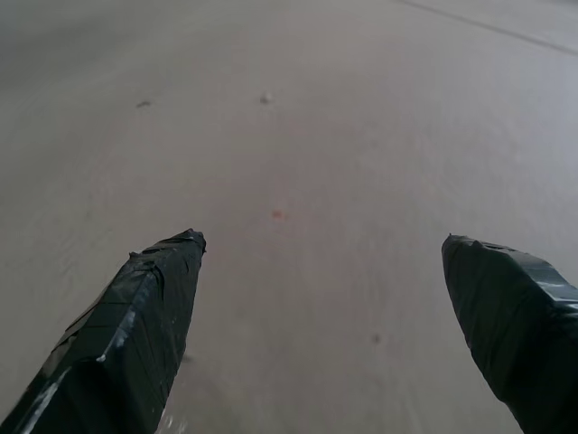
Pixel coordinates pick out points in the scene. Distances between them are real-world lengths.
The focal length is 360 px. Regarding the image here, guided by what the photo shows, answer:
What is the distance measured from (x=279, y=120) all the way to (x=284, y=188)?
0.192 ft

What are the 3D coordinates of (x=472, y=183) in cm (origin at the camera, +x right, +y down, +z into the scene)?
(11.0, -1.9, 20.1)

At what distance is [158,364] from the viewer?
0.070 meters

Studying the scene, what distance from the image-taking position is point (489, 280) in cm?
7.9

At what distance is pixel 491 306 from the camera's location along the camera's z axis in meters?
0.077

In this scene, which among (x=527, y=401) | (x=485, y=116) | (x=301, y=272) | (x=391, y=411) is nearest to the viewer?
(x=527, y=401)

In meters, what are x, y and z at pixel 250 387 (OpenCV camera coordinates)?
(-0.012, 0.065, 0.133)

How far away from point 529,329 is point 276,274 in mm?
114

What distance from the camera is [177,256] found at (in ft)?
0.275

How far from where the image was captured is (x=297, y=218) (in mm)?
189

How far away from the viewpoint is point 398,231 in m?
0.182

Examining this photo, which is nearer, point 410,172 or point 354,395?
point 354,395

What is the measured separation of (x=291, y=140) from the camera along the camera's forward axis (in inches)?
8.79

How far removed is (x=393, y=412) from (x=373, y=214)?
96 millimetres

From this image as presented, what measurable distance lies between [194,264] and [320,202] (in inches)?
4.27

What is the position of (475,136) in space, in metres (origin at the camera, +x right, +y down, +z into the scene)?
(0.125, -0.052, 0.226)

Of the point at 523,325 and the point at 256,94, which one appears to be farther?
the point at 256,94

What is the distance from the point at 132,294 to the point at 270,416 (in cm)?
8.8

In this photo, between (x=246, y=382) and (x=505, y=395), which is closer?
(x=505, y=395)

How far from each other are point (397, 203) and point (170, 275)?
146 mm

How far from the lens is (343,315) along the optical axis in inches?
6.08

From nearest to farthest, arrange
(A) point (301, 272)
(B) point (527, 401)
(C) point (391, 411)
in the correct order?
(B) point (527, 401) < (C) point (391, 411) < (A) point (301, 272)

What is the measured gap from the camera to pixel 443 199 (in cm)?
19.4
